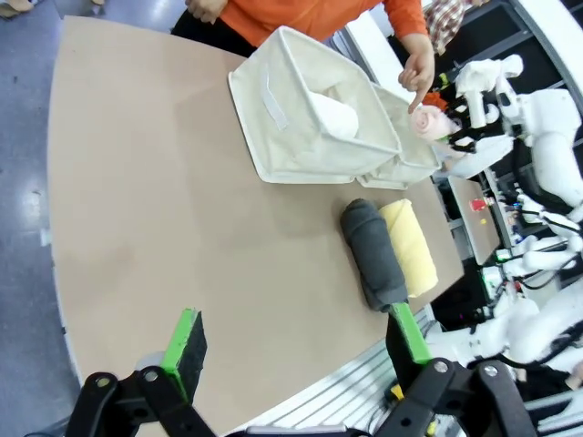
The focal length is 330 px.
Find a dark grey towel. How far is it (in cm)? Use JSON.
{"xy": [363, 225], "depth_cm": 57.2}
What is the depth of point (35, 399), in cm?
68.9
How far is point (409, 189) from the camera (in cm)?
95.5
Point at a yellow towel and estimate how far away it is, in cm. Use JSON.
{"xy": [407, 238], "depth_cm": 69.2}
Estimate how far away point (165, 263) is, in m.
0.349
